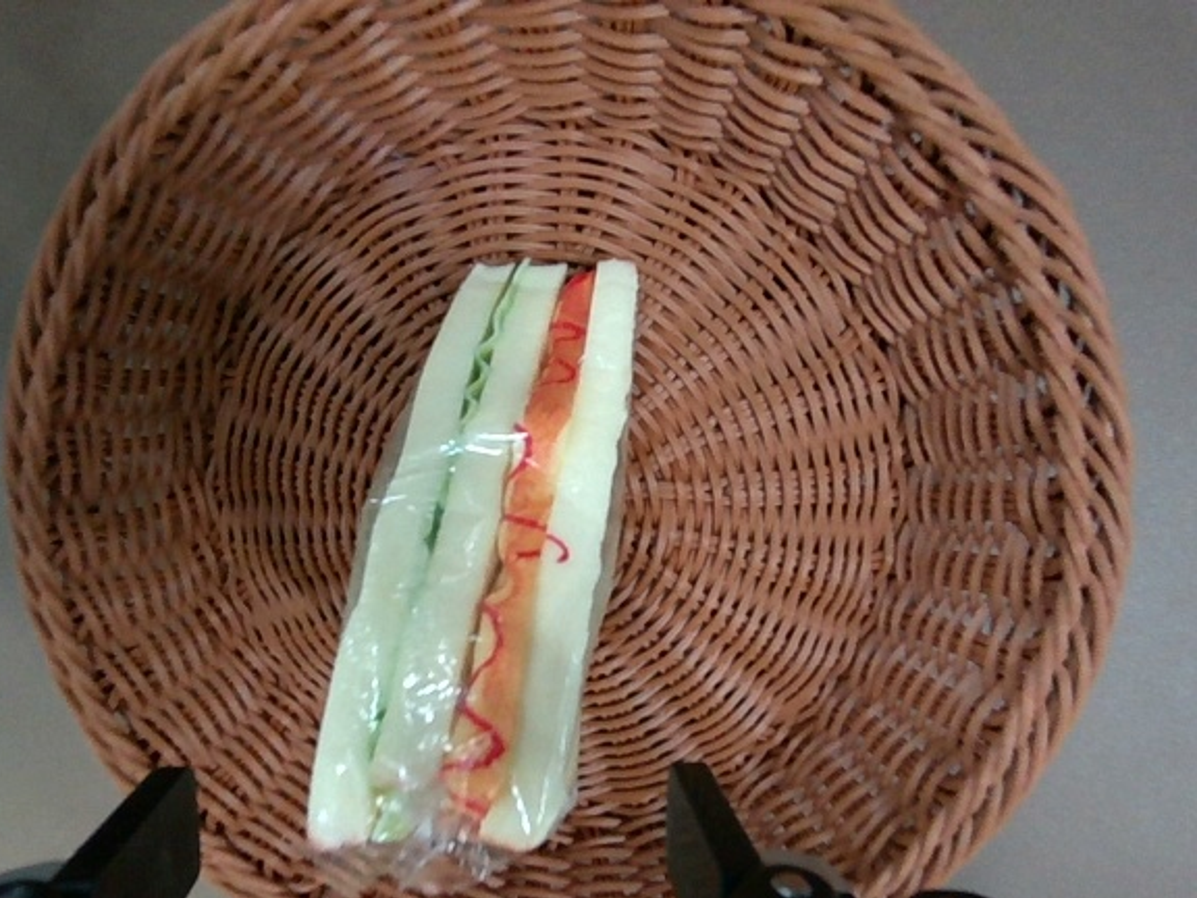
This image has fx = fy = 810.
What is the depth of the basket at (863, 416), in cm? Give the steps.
True size ~ 29.1 cm
Edges: (9, 498), (1129, 498)
Size in the image = 1129 - 9 = 1120 px
Depth = focal length * true size / size in the image = 810 * 29.1 / 1120 = 21.0 cm
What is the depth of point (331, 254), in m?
0.244
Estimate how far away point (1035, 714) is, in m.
0.199
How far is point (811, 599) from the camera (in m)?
0.245
